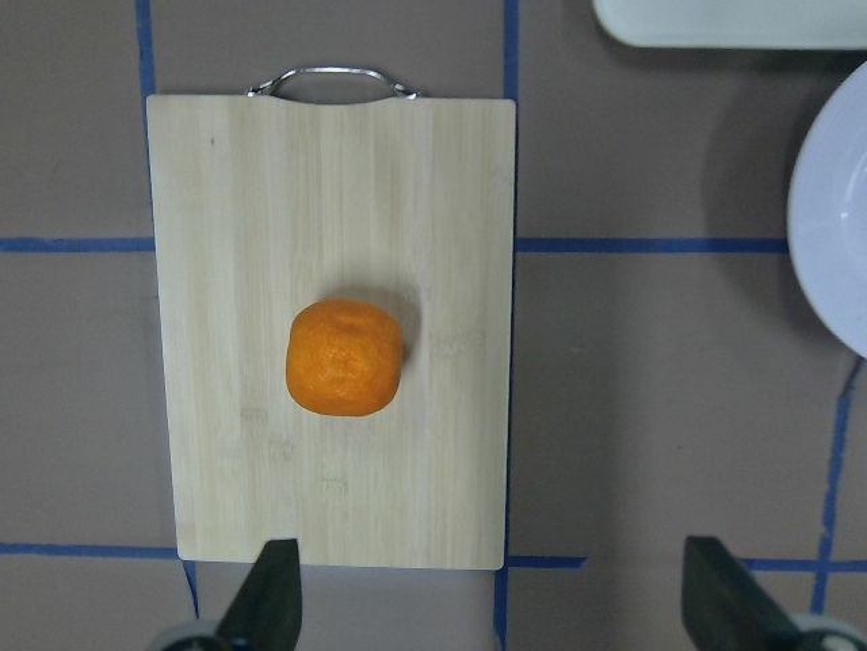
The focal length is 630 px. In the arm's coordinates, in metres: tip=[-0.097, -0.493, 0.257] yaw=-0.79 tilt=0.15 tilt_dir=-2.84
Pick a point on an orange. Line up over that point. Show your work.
Orange: at (344, 357)
Spot straight below the gripper: (482, 329)
Gap right in the image ≈ -0.076 m
Gap up in the image ≈ -0.003 m
Image right, in the arm's axes = (cos(yaw), sin(yaw)) = (cos(-0.79), sin(-0.79)) = (0.704, -0.710)
Image up, in the arm's axes = (-sin(yaw), cos(yaw)) = (0.710, 0.704)
Move = gap right × image right + gap up × image up = -0.076 × (0.704, -0.710) + (-0.003) × (0.710, 0.704) = (-0.056, 0.052) m
Target = tip + move = (-0.097, -0.493) + (-0.056, 0.052) = (-0.153, -0.441) m
Length of the move = √((-0.056)² + 0.052²) = 0.076 m
Lined up before the move (within 0.02 m)? 0.076 ≥ 0.02, so no
